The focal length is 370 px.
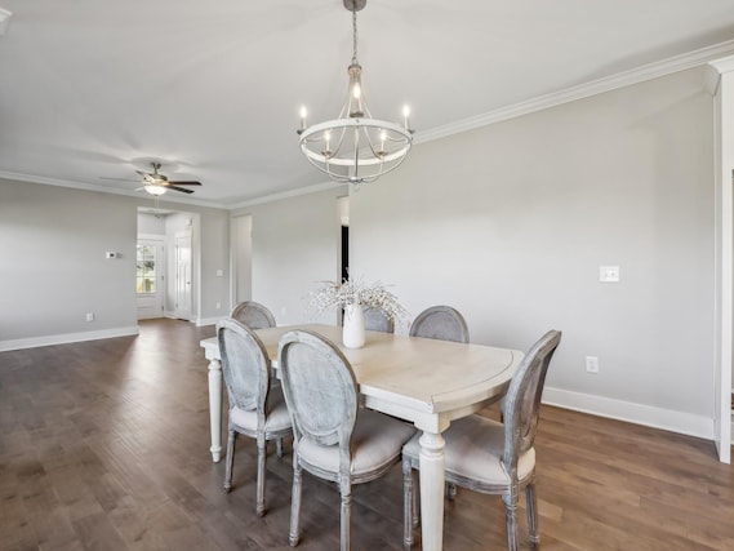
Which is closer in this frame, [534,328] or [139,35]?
[139,35]

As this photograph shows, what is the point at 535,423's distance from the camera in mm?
1573

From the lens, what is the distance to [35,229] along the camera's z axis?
538cm

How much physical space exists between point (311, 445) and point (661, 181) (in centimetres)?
298

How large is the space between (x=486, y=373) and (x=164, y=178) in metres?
4.72

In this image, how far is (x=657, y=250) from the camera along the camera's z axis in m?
2.79

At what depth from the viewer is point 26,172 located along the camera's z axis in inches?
204

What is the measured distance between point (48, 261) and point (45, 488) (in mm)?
4940

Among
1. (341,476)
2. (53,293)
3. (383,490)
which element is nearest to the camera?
(341,476)

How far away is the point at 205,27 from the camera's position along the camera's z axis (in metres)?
2.20

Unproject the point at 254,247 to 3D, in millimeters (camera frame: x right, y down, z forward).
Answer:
(-2239, -561, 7266)

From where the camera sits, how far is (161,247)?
29.1ft

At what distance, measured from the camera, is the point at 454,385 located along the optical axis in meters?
1.48

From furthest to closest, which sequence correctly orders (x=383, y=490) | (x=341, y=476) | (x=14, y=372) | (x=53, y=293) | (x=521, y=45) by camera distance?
1. (x=53, y=293)
2. (x=14, y=372)
3. (x=521, y=45)
4. (x=383, y=490)
5. (x=341, y=476)

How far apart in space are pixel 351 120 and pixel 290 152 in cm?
292

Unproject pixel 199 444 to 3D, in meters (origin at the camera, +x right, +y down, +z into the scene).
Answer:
(-1.15, 1.15, 2.48)

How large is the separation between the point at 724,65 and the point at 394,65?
1970 millimetres

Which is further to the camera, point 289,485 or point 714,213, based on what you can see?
point 714,213

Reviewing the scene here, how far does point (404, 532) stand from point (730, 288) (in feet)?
7.66

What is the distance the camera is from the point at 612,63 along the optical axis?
2.73 m

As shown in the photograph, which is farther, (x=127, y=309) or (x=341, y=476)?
(x=127, y=309)

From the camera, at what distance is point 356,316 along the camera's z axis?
2.11 metres

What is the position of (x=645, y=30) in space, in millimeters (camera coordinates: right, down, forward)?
(1707, -1508, 2374)
